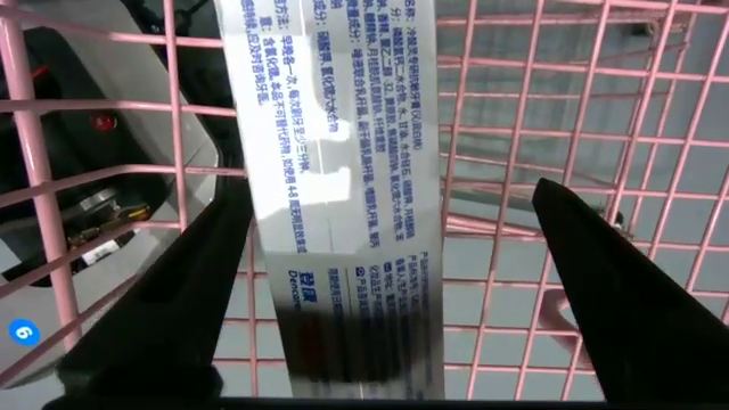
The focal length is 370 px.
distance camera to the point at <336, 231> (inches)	3
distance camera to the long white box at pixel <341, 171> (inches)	3
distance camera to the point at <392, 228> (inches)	3
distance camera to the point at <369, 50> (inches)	3
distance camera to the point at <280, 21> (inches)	3
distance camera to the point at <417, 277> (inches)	3
